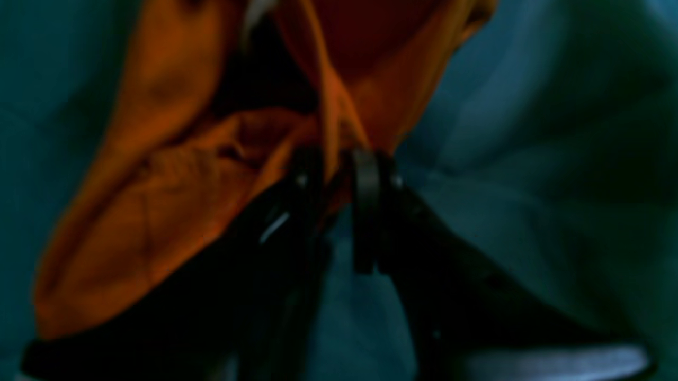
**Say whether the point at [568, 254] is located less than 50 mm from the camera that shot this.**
no

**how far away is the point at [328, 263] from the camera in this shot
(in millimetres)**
131 mm

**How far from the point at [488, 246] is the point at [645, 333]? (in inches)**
2.8 in

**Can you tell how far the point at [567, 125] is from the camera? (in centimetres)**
13.7 cm

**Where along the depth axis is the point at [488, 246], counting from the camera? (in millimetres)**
128 mm

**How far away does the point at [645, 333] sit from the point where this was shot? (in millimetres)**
115 mm

